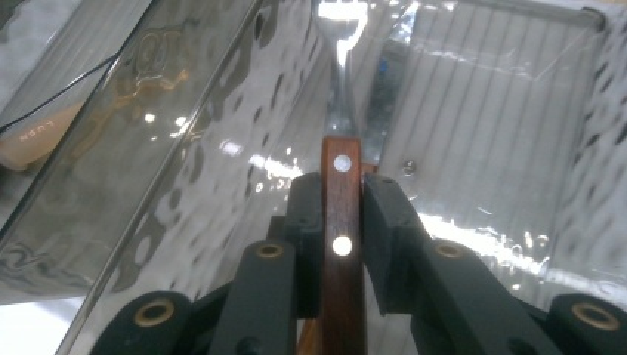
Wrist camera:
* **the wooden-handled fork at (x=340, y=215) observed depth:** 89mm
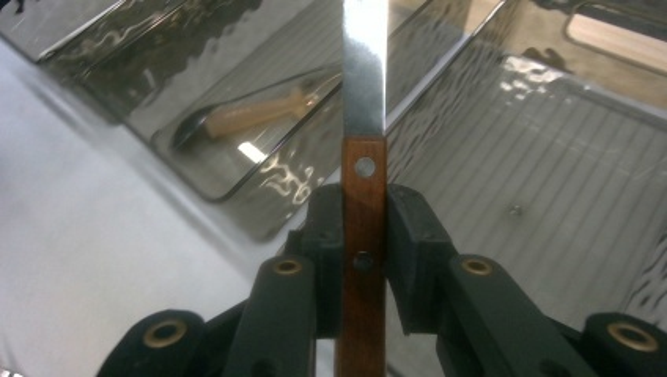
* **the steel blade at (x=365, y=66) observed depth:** 89mm
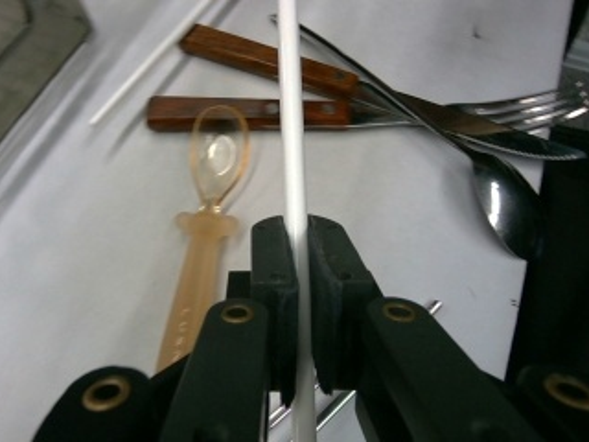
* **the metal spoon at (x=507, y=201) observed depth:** 179mm
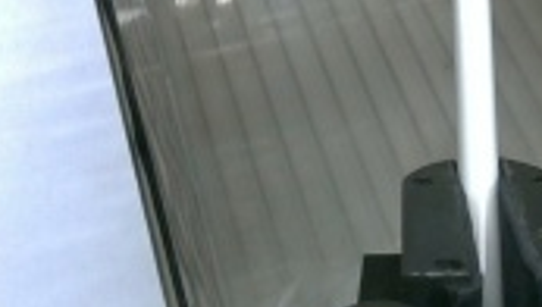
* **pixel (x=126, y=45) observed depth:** 148mm
